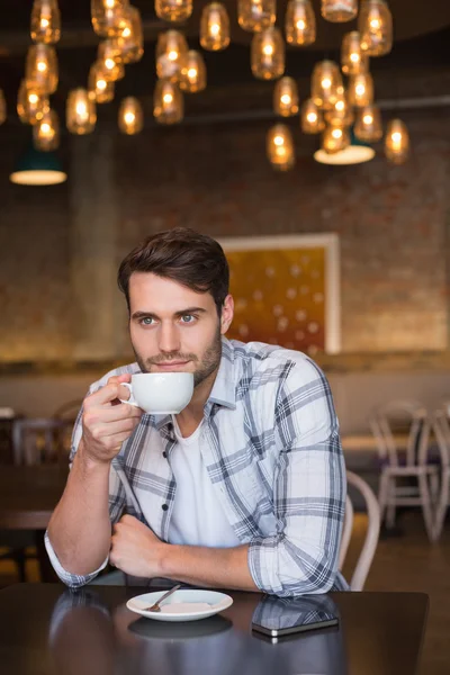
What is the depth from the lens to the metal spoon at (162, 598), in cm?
142.6
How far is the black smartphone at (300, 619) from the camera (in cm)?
142.4
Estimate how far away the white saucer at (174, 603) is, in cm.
146.0
